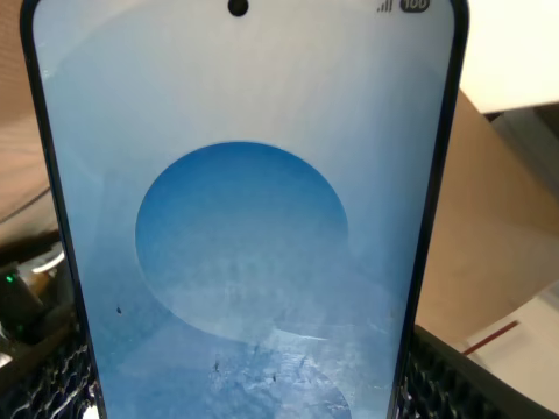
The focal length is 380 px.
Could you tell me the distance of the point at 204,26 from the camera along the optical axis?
0.06m

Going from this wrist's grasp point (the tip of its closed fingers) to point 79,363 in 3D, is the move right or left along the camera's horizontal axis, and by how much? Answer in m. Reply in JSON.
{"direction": "left", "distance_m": 0.036}

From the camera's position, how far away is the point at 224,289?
0.260ft

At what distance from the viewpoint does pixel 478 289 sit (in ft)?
3.04

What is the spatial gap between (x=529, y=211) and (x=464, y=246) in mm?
156

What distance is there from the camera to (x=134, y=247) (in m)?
0.07

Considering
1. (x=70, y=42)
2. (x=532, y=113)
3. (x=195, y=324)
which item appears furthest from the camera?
(x=532, y=113)

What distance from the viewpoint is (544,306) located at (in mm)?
2573

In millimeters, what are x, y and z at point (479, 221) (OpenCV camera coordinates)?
(457, 28, 909)

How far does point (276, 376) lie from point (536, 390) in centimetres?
293.5

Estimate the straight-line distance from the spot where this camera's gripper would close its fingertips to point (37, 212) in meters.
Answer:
0.45

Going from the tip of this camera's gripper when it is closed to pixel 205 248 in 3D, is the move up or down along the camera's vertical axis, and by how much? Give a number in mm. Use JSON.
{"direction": "up", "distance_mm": 26}

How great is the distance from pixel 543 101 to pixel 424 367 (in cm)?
75.0

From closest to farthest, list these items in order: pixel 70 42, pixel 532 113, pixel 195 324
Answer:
pixel 70 42 < pixel 195 324 < pixel 532 113

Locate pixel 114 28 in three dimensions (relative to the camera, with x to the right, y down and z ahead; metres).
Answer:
(-0.027, -0.030, 0.060)

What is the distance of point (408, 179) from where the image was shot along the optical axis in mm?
73

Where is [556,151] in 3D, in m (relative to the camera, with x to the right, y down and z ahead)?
(0.618, -0.129, 0.899)

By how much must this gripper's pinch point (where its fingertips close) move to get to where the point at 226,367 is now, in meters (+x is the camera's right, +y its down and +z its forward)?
(-0.003, 0.003, -0.009)

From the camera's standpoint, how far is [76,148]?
67 millimetres

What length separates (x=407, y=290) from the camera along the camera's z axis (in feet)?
0.27

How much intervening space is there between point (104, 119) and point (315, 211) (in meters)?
0.04

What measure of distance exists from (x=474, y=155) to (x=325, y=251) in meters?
0.93

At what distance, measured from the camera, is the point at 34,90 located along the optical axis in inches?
2.49

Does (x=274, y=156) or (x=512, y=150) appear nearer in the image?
(x=274, y=156)

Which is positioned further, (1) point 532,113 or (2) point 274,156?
(1) point 532,113

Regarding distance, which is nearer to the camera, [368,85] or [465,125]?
[368,85]
